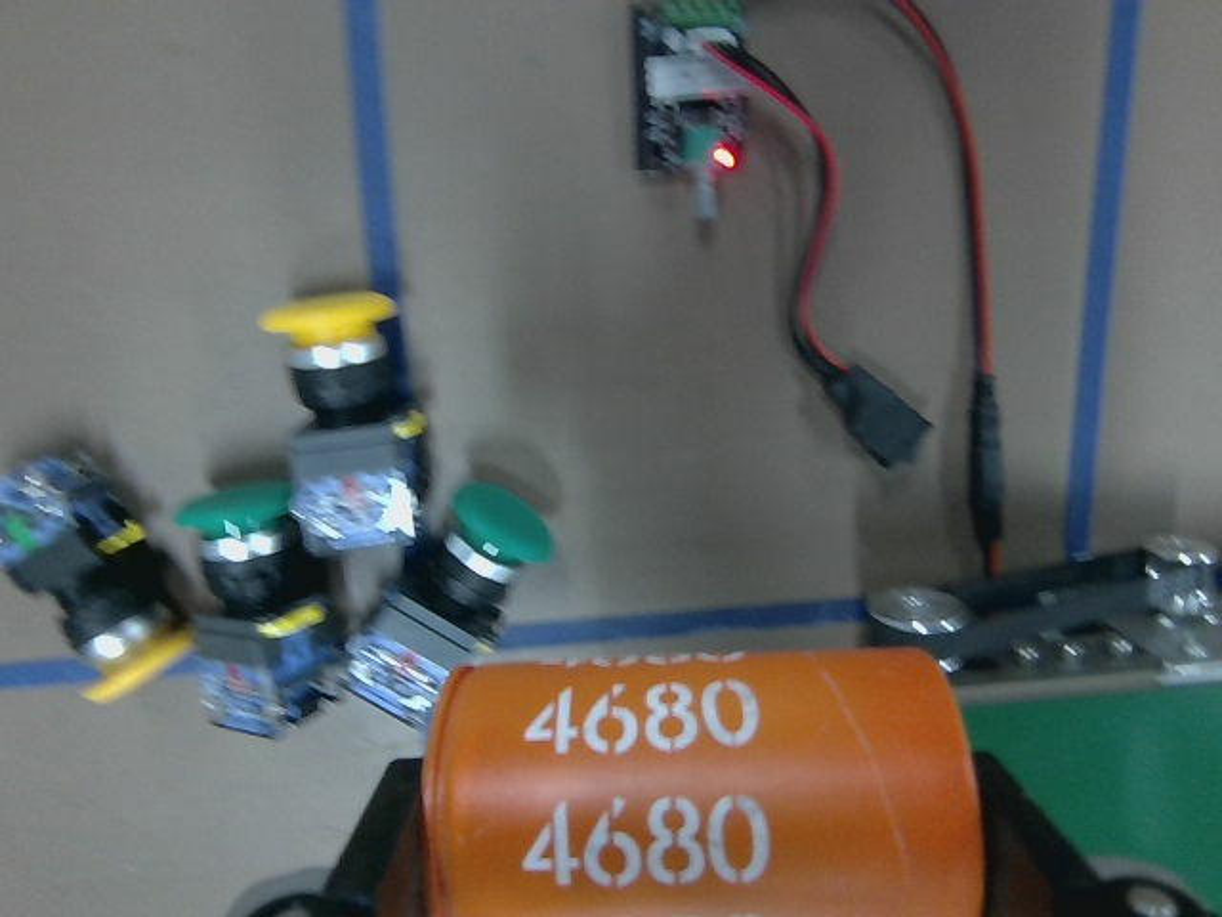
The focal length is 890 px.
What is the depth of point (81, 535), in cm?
27.6
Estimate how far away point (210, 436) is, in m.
0.30
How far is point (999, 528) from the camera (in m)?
0.32
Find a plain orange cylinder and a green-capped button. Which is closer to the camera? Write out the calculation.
Plain orange cylinder: at (739, 784), depth ≈ 12.9 cm
Green-capped button: at (499, 524), depth ≈ 28.2 cm
Comparison: 12.9 < 28.2
Closer: plain orange cylinder
